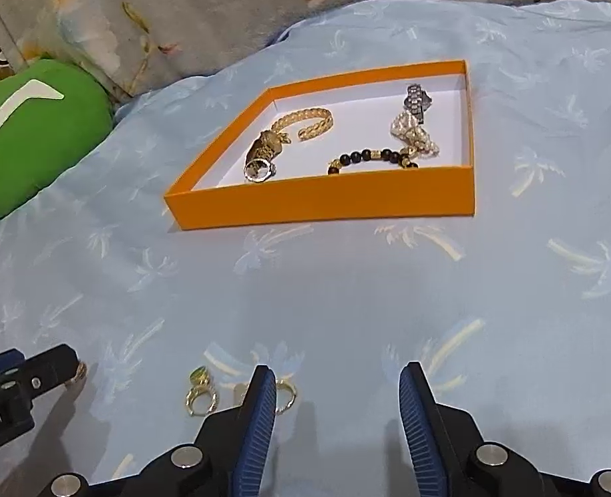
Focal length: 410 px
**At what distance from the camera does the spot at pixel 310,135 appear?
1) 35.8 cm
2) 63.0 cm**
1

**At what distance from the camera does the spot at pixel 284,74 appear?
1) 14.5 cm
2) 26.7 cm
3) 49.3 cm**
3

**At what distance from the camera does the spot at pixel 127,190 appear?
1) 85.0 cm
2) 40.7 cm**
2

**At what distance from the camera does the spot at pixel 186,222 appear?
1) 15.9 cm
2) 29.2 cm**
2

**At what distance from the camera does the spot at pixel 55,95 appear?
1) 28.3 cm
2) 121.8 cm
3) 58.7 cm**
3

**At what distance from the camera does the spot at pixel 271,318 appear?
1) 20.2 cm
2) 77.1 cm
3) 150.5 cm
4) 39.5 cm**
1

